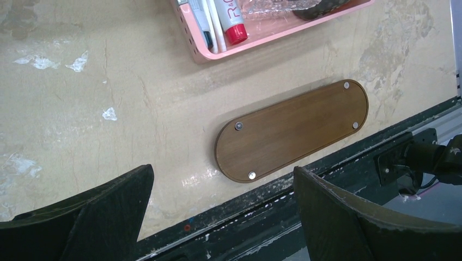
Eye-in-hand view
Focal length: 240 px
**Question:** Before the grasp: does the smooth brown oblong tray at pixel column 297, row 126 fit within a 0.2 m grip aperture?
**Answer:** Yes

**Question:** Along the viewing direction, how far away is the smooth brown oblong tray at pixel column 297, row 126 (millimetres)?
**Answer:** Approximately 384 mm.

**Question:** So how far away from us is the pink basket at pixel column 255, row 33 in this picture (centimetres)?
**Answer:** The camera is 37.1 cm from the pink basket at pixel column 255, row 33.

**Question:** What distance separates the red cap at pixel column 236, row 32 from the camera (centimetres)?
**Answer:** 32.4 cm from the camera.

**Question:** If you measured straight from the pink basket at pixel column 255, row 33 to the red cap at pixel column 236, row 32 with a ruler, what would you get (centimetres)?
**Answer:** That's roughly 5.9 cm.

